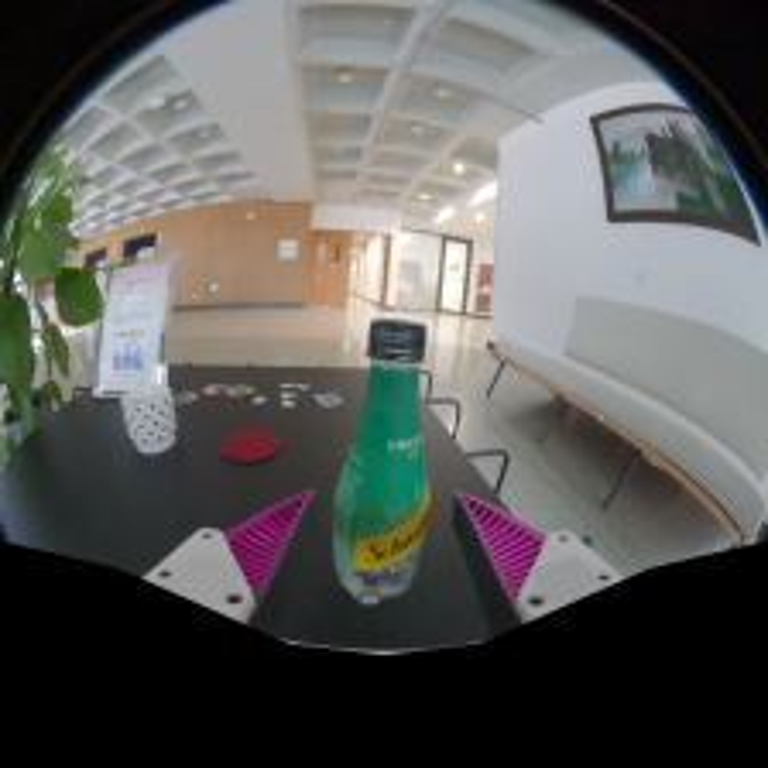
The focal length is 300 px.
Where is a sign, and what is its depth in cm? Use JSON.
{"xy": [135, 317], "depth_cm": 48.2}
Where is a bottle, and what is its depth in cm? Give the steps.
Location: (382, 498)
Endpoints: (348, 462), (423, 462)
Size in pixels = 423 - 348 = 75 px
True size: about 4.2 cm
Distance from the camera = focal length * true size / size in pixels = 300 * 4.2 / 75 = 16.8 cm
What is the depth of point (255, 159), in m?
3.506
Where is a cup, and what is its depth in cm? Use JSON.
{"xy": [149, 413], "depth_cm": 30.9}
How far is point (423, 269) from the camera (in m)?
6.556
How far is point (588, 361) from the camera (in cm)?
168.6
